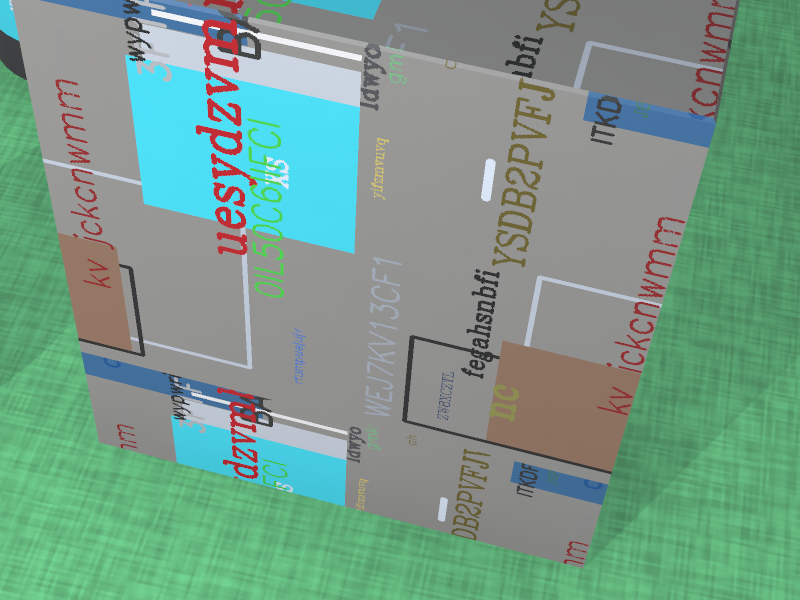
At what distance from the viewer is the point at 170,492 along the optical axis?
1.546ft

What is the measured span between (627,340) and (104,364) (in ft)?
0.539

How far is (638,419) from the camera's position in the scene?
1.634 feet

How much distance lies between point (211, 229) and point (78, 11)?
71 mm

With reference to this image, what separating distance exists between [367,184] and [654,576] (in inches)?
7.08

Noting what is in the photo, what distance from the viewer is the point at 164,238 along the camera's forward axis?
1.279 feet

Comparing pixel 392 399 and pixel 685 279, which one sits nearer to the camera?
pixel 392 399

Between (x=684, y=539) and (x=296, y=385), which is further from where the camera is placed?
(x=684, y=539)

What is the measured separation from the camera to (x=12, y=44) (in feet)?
1.861

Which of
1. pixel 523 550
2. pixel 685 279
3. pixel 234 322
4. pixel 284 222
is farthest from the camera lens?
pixel 685 279

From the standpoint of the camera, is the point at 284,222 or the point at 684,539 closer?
the point at 284,222

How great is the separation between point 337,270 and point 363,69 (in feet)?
0.233

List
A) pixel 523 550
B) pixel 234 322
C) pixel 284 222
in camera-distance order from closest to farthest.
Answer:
1. pixel 284 222
2. pixel 234 322
3. pixel 523 550

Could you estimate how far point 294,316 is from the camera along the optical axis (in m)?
0.401

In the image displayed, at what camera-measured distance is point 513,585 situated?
0.456m

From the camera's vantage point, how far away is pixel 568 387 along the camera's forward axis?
15.45 inches

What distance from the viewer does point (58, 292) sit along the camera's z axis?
52.0cm

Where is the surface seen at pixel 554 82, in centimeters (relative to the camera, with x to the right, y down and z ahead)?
(3.3, -4.7, 31.5)

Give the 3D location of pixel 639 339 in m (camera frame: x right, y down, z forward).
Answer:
(0.060, 0.010, 0.370)

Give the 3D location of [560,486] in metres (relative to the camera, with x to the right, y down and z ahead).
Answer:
(0.047, 0.054, 0.429)

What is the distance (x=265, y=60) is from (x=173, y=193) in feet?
0.191

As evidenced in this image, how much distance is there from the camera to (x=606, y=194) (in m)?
0.335

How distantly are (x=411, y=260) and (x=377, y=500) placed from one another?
4.64 inches
